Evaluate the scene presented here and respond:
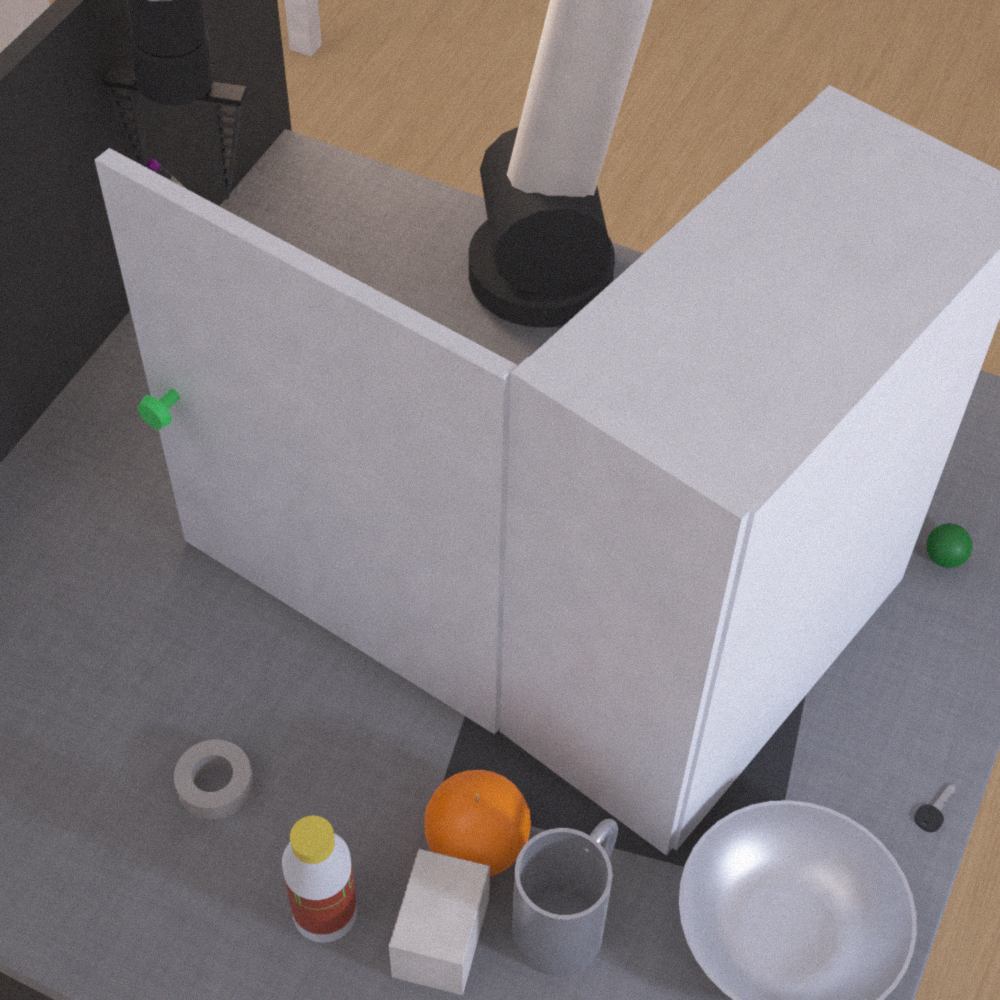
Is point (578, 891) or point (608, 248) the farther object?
point (608, 248)

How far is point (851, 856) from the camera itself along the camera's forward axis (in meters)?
1.243

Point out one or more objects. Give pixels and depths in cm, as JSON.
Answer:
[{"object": "ball", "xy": [949, 545], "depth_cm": 140.4}, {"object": "box", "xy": [439, 921], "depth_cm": 116.9}]

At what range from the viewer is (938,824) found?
1283mm

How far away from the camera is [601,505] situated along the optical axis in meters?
1.007

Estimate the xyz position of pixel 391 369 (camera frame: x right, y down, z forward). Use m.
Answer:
(-0.069, -0.082, 1.045)

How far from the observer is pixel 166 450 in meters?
1.329

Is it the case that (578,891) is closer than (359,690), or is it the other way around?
(578,891)

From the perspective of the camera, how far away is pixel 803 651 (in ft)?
4.089

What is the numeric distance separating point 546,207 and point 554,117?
0.087 meters

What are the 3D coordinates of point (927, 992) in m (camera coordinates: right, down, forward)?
(0.548, 0.631, 2.118)

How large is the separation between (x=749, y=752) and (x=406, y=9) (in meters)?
2.369

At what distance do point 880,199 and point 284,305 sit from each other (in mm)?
393

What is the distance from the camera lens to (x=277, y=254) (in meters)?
1.036

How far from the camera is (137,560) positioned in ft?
4.672

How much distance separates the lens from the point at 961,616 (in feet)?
4.601

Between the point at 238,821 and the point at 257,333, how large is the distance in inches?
15.69

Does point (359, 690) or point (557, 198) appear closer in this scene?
point (359, 690)
